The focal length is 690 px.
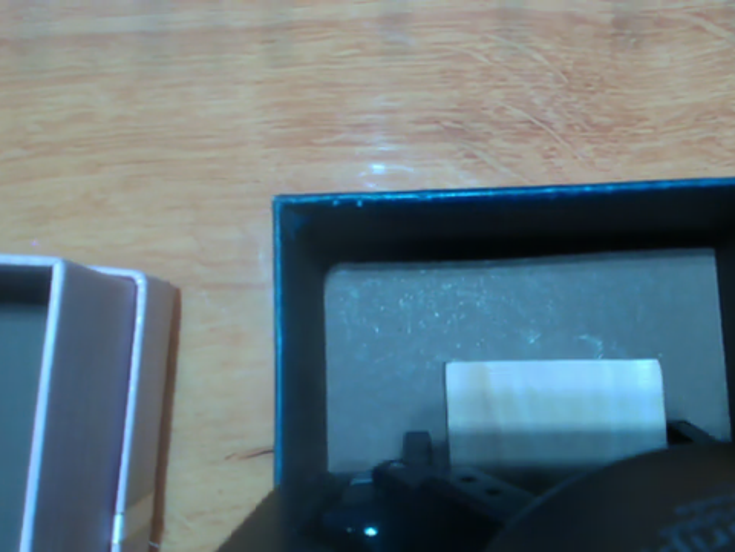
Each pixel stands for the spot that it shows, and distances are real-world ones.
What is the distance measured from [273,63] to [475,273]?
0.364ft

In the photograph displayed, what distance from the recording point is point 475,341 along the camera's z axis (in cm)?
24.4

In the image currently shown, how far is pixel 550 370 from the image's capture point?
181 mm

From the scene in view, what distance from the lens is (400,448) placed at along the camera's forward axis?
0.788 feet

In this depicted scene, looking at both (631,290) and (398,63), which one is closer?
(631,290)

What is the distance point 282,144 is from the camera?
26.4 centimetres

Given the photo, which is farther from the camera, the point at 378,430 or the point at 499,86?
the point at 499,86

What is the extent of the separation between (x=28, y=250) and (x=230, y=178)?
77 millimetres

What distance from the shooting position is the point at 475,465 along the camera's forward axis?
0.179m

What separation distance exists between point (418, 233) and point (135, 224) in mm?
110

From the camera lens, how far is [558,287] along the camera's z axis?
0.244 meters

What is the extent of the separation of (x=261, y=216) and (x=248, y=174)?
1.7 cm

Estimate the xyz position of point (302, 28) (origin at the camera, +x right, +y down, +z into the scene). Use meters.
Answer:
(-0.025, -0.095, 0.269)

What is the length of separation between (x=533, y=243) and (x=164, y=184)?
5.39 inches

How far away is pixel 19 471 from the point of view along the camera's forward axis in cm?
24.8

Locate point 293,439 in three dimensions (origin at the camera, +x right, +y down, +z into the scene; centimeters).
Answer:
(-2.0, 4.5, 19.2)

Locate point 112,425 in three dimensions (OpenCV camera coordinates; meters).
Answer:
(-0.075, 0.044, 0.212)

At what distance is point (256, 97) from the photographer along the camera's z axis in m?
0.266

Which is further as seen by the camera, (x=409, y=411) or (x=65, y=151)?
(x=65, y=151)

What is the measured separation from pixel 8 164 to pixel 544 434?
0.707 ft

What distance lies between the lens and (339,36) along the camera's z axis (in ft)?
0.879
